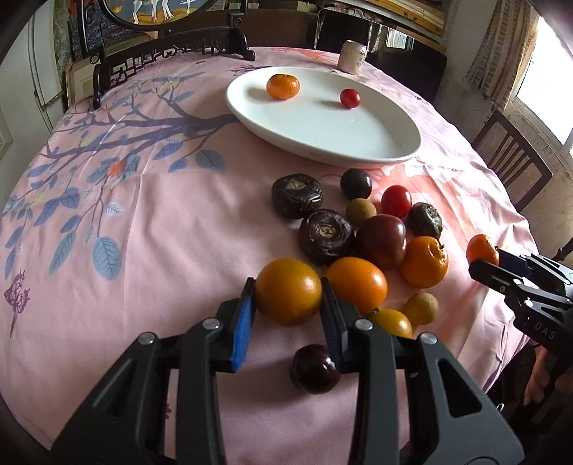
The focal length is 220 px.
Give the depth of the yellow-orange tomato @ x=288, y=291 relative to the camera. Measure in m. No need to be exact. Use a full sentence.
The estimated depth of the yellow-orange tomato @ x=288, y=291 from the camera is 0.10 meters.
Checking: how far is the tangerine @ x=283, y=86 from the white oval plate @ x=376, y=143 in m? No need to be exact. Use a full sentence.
The distance from the tangerine to the white oval plate is 0.14 meters.
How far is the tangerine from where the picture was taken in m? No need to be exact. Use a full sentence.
The tangerine lies at roughly 0.25 meters from the camera.
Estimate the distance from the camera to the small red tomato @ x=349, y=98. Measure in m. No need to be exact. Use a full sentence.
The depth at the small red tomato @ x=349, y=98 is 0.27 meters.
